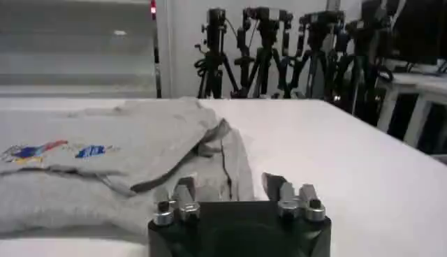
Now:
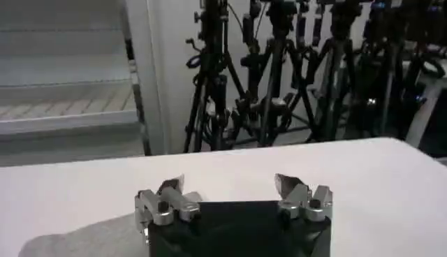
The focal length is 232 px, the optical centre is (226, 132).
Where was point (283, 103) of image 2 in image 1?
[270, 98]
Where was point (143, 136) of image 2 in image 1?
hidden
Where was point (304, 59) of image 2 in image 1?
[289, 66]
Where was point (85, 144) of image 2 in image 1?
hidden
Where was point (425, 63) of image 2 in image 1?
[379, 71]
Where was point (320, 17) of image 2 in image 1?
[303, 34]
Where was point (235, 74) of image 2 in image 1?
[230, 72]
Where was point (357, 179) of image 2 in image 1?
[281, 110]
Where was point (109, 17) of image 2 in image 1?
[138, 27]
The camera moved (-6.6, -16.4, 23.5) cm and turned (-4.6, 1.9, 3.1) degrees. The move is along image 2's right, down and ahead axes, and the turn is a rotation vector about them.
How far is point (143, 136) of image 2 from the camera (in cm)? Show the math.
Match in image 1: hidden, so can't triangulate
Depth by eye ≈ 64.4 cm
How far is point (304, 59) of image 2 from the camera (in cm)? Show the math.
Match in image 1: (289, 66)
Lens distortion: small
Corrected for the turn = (289, 66) rotated by (4.6, -1.9, -3.1) degrees = (278, 43)
Parallax in x = 278 − 304 = -26 px
Pixels from centre = 278 − 226 = 52 px
Depth = (focal length × move right − pixels from centre × move ahead) ÷ parallax = (232 × (-6.6) − 52 × 23.5) ÷ (-26) = (-1531.2 − 1222) ÷ (-26) = -2753.2 ÷ (-26) = 105.9 cm
